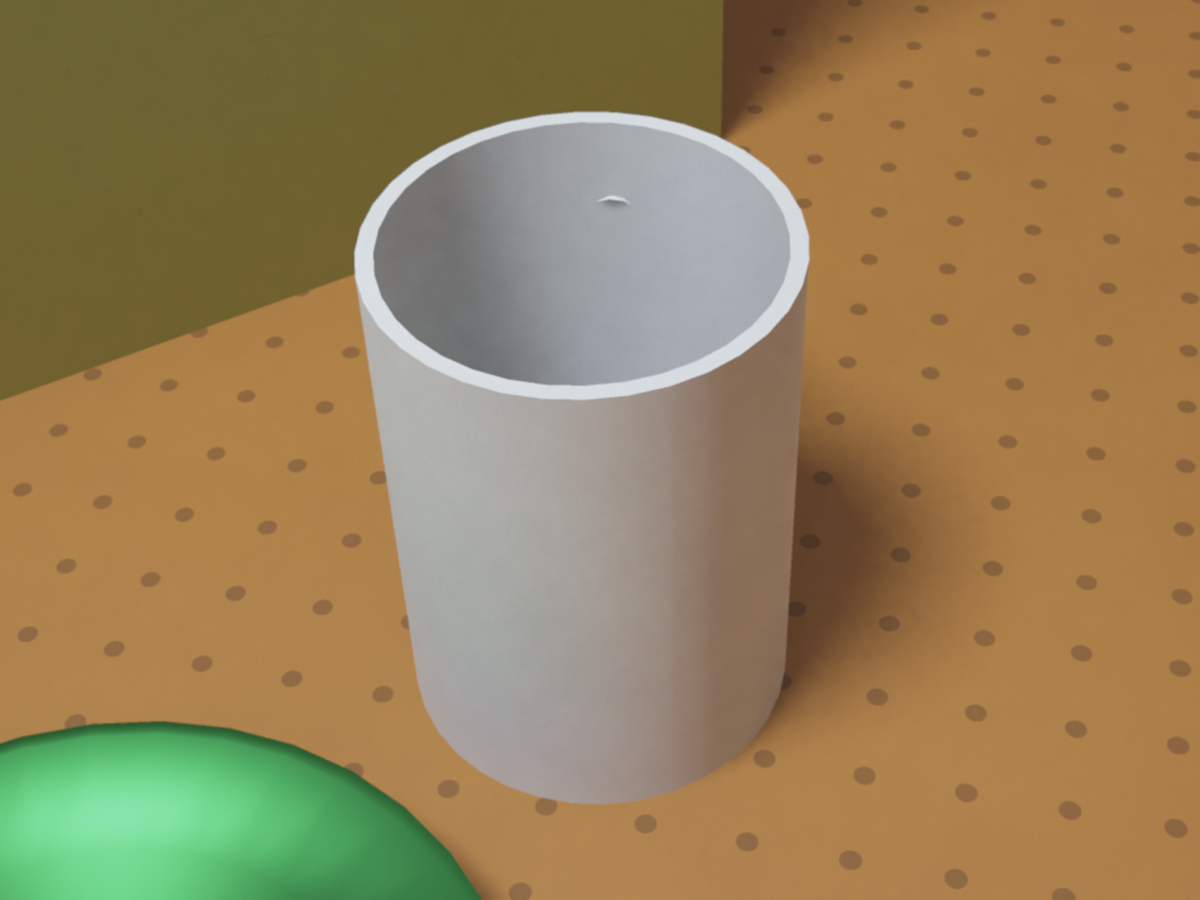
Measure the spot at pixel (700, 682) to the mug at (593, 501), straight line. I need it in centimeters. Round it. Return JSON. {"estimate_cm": 6}
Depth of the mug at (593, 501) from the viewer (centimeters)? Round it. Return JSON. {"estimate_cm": 31}
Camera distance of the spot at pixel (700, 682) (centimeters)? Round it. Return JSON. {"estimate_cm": 35}
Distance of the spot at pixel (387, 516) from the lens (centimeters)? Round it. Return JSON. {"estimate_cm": 42}
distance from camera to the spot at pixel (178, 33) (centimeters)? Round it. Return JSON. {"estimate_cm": 42}
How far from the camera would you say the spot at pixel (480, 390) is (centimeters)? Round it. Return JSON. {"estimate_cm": 30}
